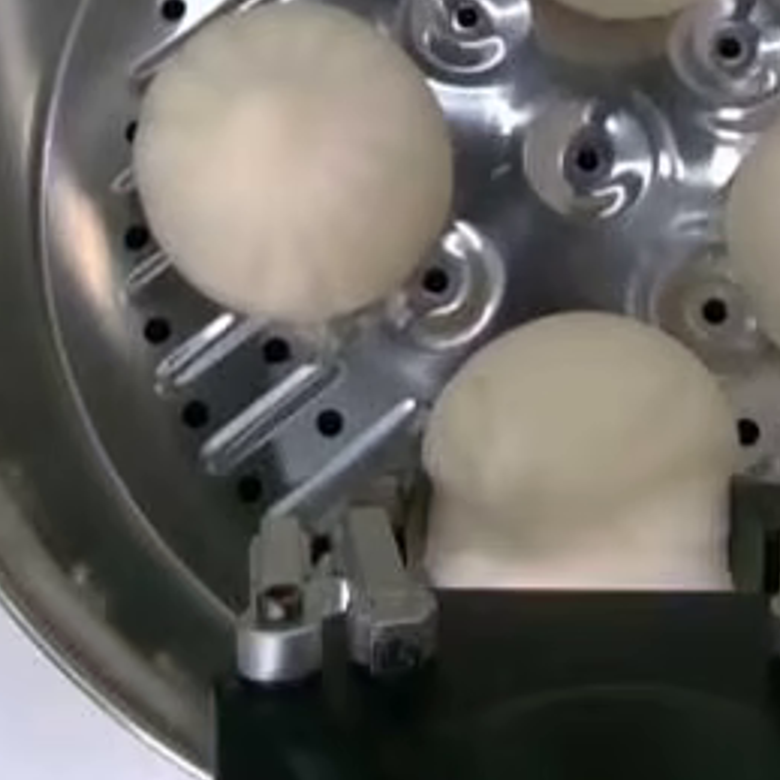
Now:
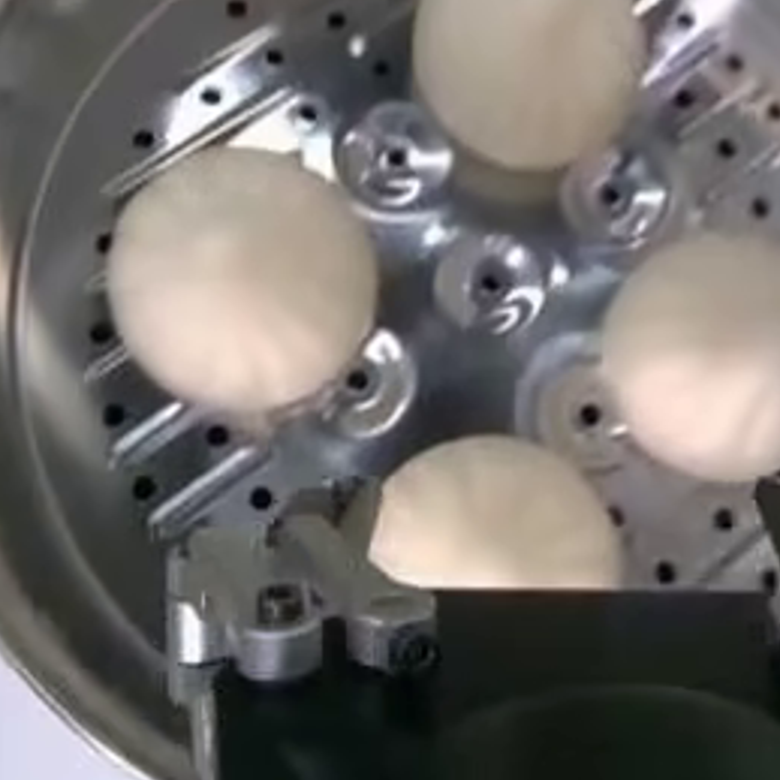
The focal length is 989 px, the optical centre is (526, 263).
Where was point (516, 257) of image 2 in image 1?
[618, 127]
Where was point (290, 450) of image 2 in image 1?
[360, 365]
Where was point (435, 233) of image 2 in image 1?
[518, 103]
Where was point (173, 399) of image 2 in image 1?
[222, 309]
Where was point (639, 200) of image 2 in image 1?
[765, 51]
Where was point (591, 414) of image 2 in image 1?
[717, 311]
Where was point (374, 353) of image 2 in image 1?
[453, 249]
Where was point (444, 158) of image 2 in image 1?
[525, 11]
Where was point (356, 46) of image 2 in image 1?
out of view
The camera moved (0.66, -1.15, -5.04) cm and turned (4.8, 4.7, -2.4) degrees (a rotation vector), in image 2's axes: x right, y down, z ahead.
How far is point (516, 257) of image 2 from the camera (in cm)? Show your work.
Same point in image 1: (618, 127)
Lens distortion: small
Corrected for the turn = (618, 127) rotated by (-4.8, -4.7, 2.4) degrees = (540, 213)
Shift in y = 213 - 257 = -44 px
Pixels from centre = 213 - 263 = -50 px
Depth = (focal length * move down - pixels from centre * move ahead) / shift = (989 * (-1.15) - (-50) * (-5.04)) / (-44) = (-1137.35 - 252) / (-44) = -1389.35 / (-44) = 31.6 cm
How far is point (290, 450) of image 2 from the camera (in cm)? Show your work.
Same point in image 1: (360, 365)
Lens distortion: small
Corrected for the turn = (360, 365) rotated by (-4.8, -4.7, 2.4) degrees = (267, 443)
Shift in x = 267 - 290 = -23 px
Pixels from centre = 267 - 526 = -259 px
Depth = (focal length * move right - pixels from centre * move ahead) / shift = (989 * 0.66 - (-259) * (-5.04)) / (-23) = (652.74 - 1305.36) / (-23) = -652.62 / (-23) = 28.4 cm
